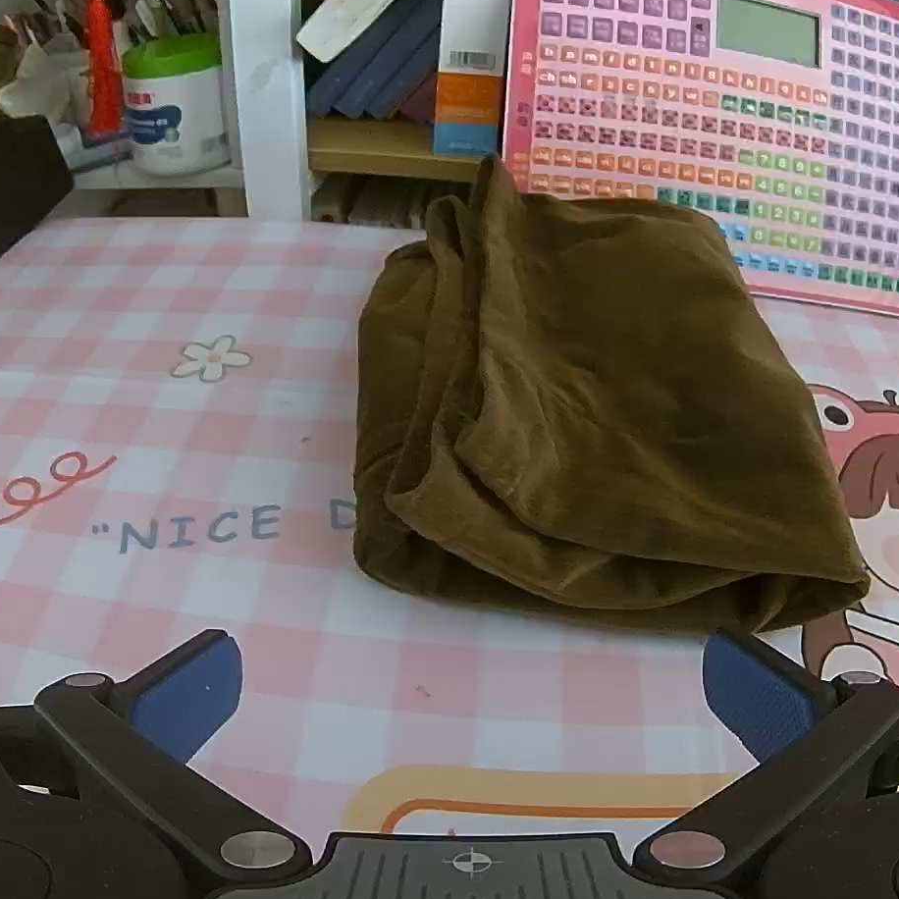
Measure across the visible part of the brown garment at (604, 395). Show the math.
True size ≈ 16.5 cm
Endpoints: (359, 381), (814, 407)
Size in pixels = √((814 − 359)² + (407 − 381)²) = 456 px
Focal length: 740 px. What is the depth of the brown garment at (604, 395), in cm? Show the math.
Distance from the camera = focal length × true size / size in pixels = 740 × 16.5 / 456 = 26.8 cm
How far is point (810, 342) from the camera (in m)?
0.39
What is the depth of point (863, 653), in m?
0.24
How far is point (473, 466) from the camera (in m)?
0.21
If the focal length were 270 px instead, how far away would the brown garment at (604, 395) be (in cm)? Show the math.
Distance from the camera = focal length × true size / size in pixels = 270 × 16.5 / 456 = 9.8 cm
